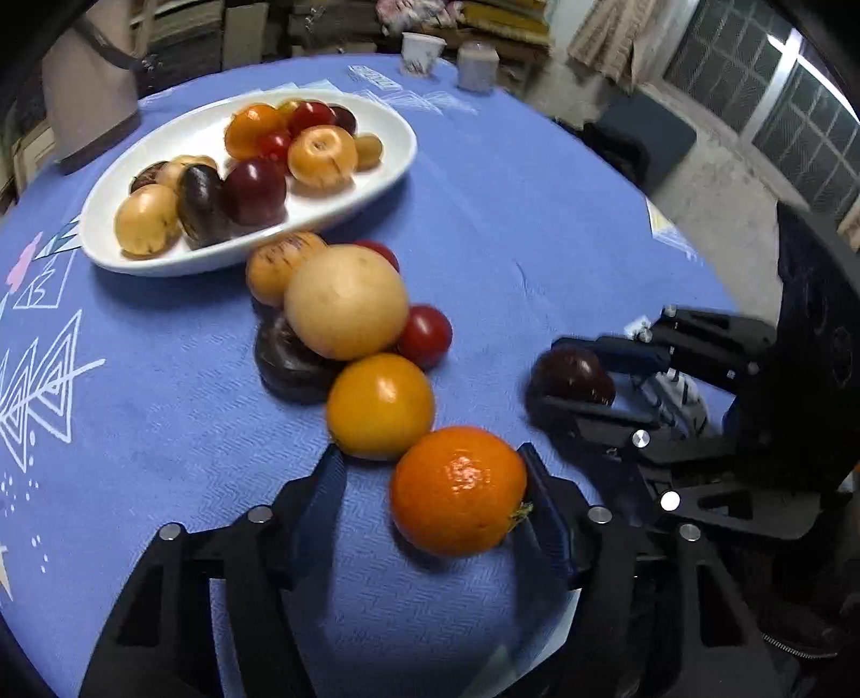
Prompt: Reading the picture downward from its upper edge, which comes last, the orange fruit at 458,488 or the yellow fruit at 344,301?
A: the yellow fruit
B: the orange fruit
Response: B

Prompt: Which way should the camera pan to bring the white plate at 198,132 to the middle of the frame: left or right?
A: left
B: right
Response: A

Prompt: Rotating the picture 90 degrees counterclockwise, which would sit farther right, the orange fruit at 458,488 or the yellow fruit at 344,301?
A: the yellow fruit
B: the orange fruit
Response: B

